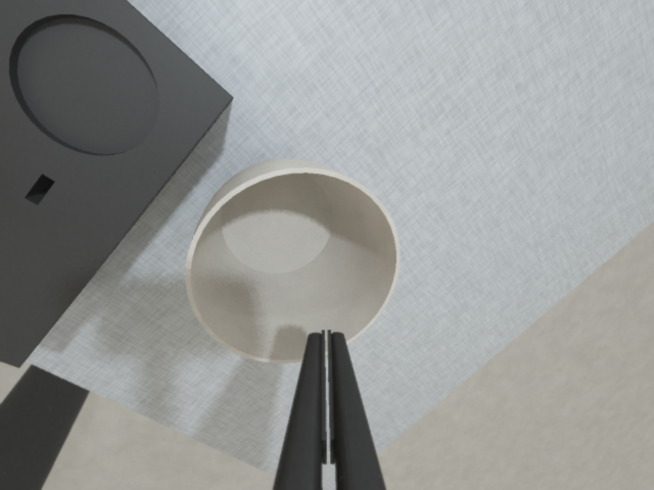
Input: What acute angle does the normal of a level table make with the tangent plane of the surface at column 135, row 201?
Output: roughly 90°
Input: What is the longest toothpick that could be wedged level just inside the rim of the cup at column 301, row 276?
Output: roughly 9 cm
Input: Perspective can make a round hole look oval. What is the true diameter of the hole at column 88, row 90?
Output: roughly 4 cm
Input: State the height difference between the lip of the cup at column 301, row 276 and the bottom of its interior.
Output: roughly 8 cm
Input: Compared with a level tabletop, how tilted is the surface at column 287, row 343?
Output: roughly 89°
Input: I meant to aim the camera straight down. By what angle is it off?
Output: roughly 27°
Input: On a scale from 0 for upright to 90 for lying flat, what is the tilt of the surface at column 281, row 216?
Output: roughly 90°
